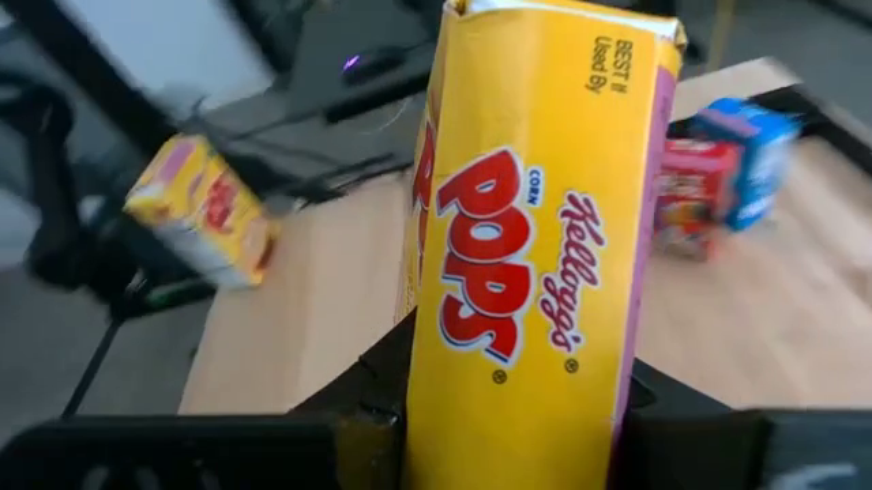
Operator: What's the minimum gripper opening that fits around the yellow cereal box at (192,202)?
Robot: 8.4 cm.
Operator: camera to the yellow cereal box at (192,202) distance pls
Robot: 35.6 cm.
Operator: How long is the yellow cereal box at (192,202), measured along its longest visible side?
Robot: 12.8 cm.
